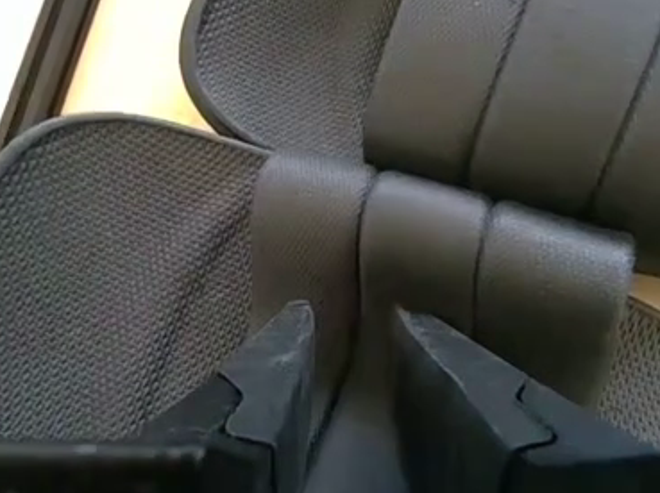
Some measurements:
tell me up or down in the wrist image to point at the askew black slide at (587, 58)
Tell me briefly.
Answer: Up, in its own frame.
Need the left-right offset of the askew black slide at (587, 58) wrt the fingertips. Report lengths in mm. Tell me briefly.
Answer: Should be 38 millimetres to the right.
